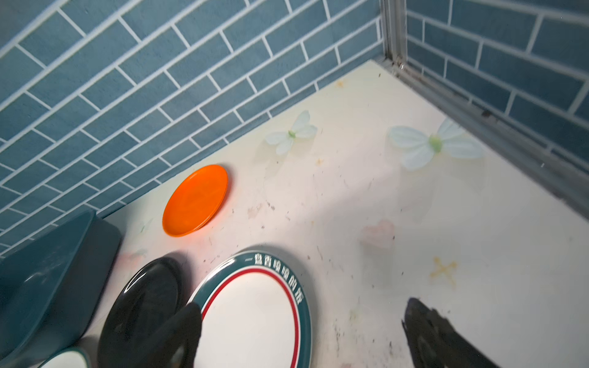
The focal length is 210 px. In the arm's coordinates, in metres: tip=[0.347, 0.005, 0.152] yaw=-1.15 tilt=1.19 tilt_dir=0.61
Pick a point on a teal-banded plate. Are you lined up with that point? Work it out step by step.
Teal-banded plate: at (250, 298)
Spot straight below the gripper: (361, 342)
Gap right in the picture ≈ -0.127 m
Gap up in the picture ≈ 0.048 m
Picture right, in the arm's axes = (cos(yaw), sin(yaw)) = (cos(-1.15), sin(-1.15)) = (0.408, -0.913)
Picture up, in the arm's axes = (-sin(yaw), cos(yaw)) = (0.913, 0.408)
Move = gap right × picture right + gap up × picture up = -0.127 × (0.408, -0.913) + 0.048 × (0.913, 0.408) = (-0.008, 0.136) m
Target = tip + move = (0.347, 0.005) + (-0.008, 0.136) = (0.339, 0.141) m
Distance to move = √((-0.008)² + 0.136²) = 0.136 m
Lined up (within 0.02 m)? 0.136 ≥ 0.02, so no
